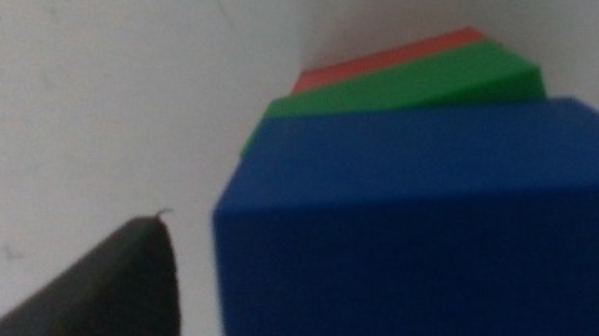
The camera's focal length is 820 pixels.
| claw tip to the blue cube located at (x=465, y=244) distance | 0.015 m |
